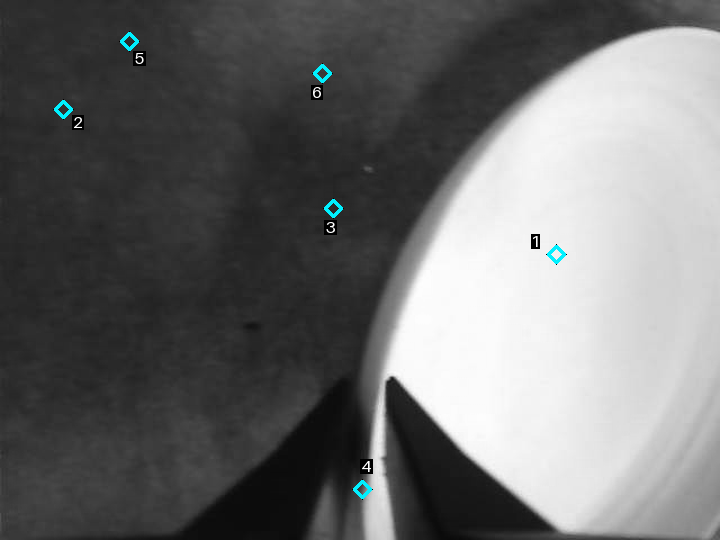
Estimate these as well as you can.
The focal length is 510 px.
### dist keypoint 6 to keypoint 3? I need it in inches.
1.2

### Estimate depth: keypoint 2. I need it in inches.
3.8

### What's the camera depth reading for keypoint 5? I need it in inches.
3.9

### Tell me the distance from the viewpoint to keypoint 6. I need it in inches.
4.7

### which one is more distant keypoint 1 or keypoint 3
keypoint 1

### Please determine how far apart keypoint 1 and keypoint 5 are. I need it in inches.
4.7

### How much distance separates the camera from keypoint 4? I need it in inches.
4.7

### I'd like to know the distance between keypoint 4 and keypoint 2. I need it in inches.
4.0

